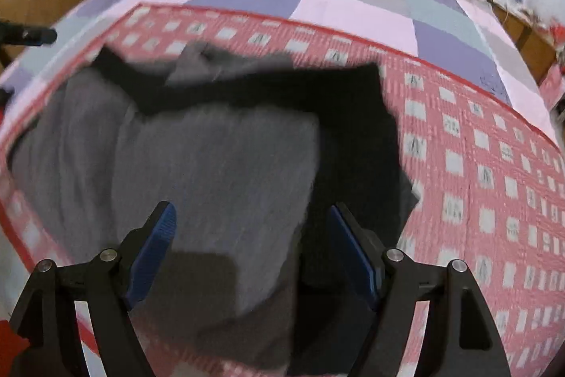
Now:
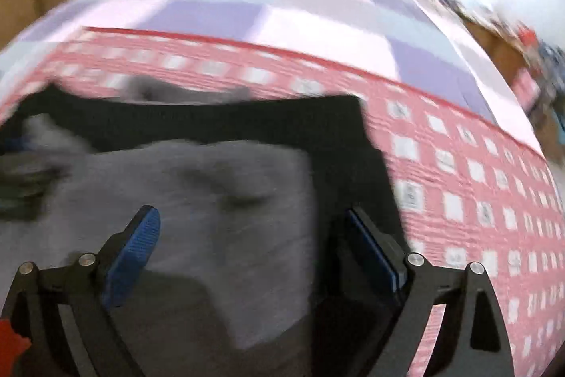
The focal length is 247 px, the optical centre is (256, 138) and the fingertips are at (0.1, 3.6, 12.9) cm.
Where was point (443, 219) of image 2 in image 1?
[443, 172]
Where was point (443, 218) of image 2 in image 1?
[444, 172]
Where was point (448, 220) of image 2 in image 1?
[448, 174]
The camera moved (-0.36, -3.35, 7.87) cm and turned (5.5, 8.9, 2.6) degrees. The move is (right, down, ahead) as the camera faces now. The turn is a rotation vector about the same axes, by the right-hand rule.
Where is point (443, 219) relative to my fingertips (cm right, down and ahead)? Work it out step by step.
Match in image 1: (443, 172)
Lens distortion: noticeable, but triangulation still works here
With the camera's turn undone = (443, 172) rotated by (-5.5, -8.9, -2.6) degrees = (393, 185)
Disparity in x = 393 - 443 = -50 px
Pixels from centre = 393 - 256 = 137 px
Depth = (focal length * move right - pixels from centre * move ahead) / disparity = (247 * (-0.36) - 137 * 7.87) / (-50) = (-88.92 - 1078.19) / (-50) = -1167.11 / (-50) = 23.3 cm
Right of the camera ~ 23.9 cm
Down from the camera ~ 10.3 cm
Offset = (right, down, depth) - fingertips = (23.9, 10.3, 23.3) - (0.1, 3.6, 12.9) = (23.8, 6.7, 10.4) cm
Is that point where the fingertips would close? no
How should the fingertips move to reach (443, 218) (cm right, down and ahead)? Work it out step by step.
Match in image 1: (444, 172)
Lens distortion: noticeable, but triangulation still works here
With the camera's turn undone = (444, 172) rotated by (-5.5, -8.9, -2.6) degrees = (393, 185)
Disparity in x = 393 - 443 = -50 px
Pixels from centre = 393 - 256 = 137 px
Depth = (focal length * move right - pixels from centre * move ahead) / disparity = (247 * (-0.36) - 137 * 7.87) / (-50) = (-88.92 - 1078.19) / (-50) = -1167.11 / (-50) = 23.3 cm
Right of the camera ~ 23.9 cm
Down from the camera ~ 10.2 cm
Offset = (right, down, depth) - fingertips = (23.9, 10.2, 23.3) - (0.1, 3.6, 12.9) = (23.8, 6.6, 10.4) cm
Is that point where the fingertips would close? no
